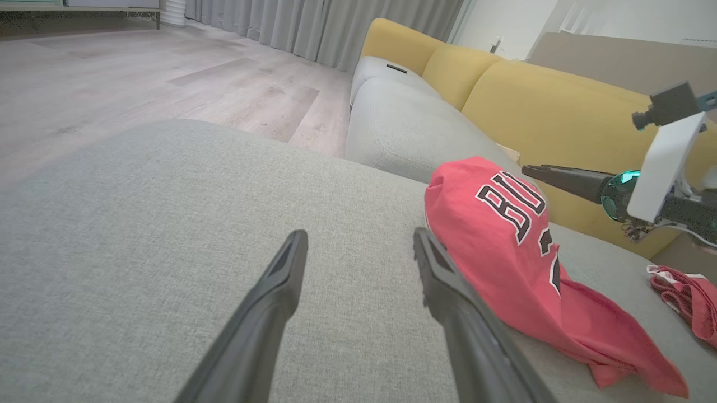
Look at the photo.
| depth of the grey sofa seat at [403, 123] | 32 inches |
| camera-nearest of point [73, 369] and the garment at [493, 235] | Point [73, 369] |
| which farther point [58, 235] or point [396, 50] | Point [396, 50] |
